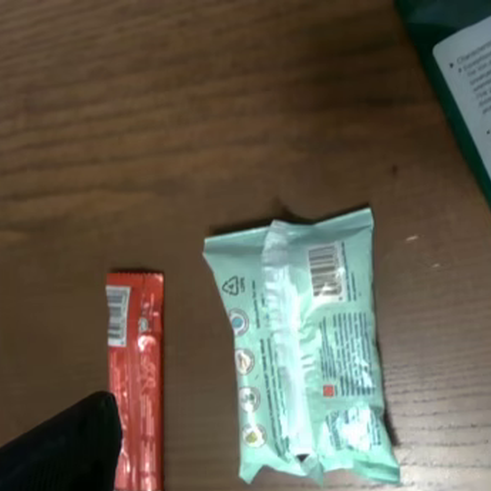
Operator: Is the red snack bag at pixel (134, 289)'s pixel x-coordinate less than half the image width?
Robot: yes
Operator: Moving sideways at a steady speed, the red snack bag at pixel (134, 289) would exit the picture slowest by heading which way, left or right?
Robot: right
